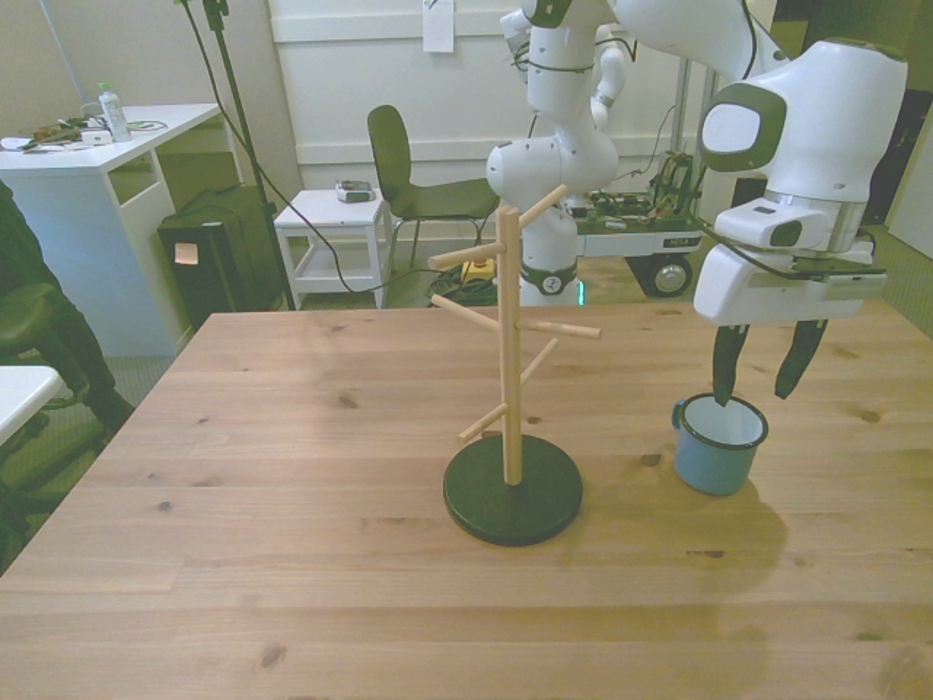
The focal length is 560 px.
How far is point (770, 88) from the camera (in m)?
0.536
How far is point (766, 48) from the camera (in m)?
0.649
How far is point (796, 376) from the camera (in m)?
0.625
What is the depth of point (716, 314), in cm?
54.3
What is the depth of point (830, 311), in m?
0.589
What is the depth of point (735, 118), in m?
0.551
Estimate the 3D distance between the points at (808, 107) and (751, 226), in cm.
11.2
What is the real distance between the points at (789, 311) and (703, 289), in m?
0.098
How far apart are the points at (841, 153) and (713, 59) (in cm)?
27.2
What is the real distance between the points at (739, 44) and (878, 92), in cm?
24.4
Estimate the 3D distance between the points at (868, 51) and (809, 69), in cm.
4.3
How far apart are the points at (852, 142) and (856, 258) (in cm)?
13.6
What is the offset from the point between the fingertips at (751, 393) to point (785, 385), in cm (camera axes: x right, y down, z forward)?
4.0, -0.8, 0.5
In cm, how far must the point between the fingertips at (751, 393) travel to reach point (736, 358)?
7.1
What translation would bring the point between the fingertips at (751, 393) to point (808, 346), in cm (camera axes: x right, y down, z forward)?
5.2, -5.2, -1.8
